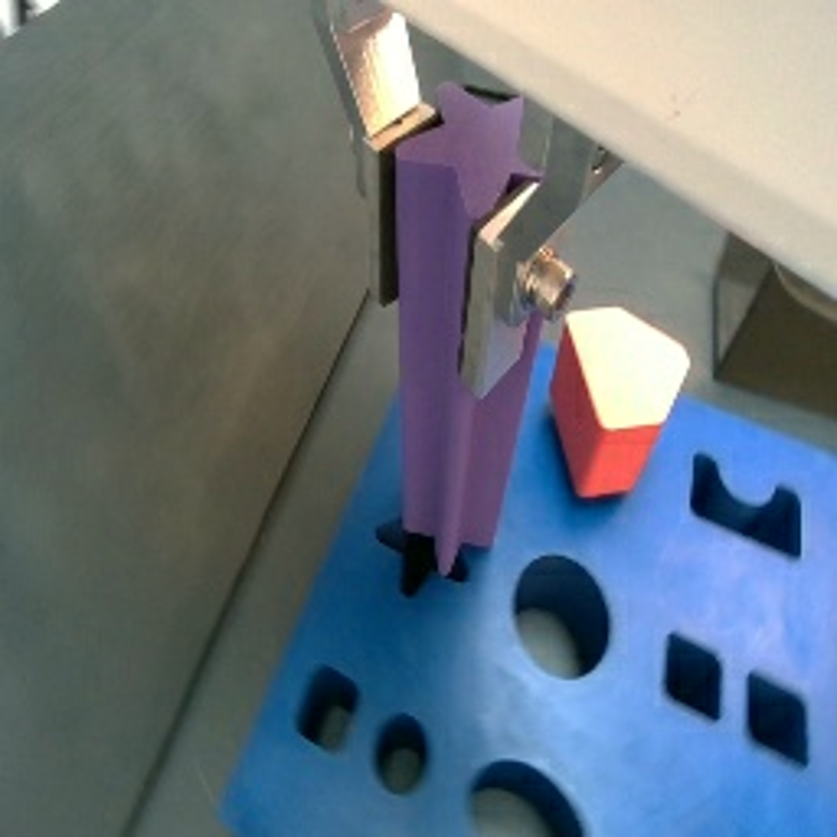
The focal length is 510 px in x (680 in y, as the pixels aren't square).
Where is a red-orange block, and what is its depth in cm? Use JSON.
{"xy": [616, 380], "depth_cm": 22.1}
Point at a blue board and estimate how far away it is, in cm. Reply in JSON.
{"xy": [698, 603], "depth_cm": 22.8}
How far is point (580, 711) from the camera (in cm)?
20.8
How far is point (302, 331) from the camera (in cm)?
33.5
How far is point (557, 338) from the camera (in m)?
0.370
